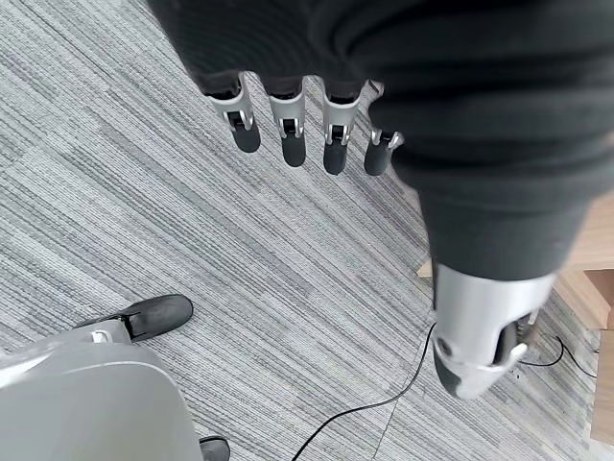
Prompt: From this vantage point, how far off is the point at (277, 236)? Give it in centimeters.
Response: about 66.5 cm

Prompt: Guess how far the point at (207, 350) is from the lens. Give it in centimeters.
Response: about 58.1 cm

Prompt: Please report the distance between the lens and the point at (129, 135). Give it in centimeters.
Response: about 55.9 cm

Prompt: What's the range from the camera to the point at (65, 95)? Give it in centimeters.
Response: about 52.2 cm

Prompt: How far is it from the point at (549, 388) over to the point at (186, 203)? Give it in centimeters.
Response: about 132.5 cm

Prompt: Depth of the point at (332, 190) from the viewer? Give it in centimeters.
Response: about 73.9 cm

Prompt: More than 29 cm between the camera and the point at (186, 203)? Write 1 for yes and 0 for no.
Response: 1

